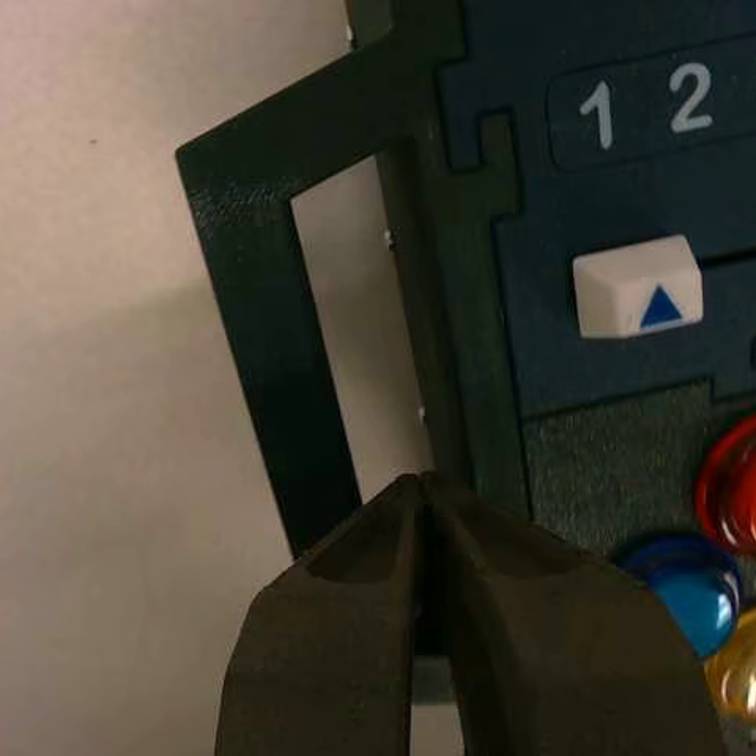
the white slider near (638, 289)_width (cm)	2.0
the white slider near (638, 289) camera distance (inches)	4.2
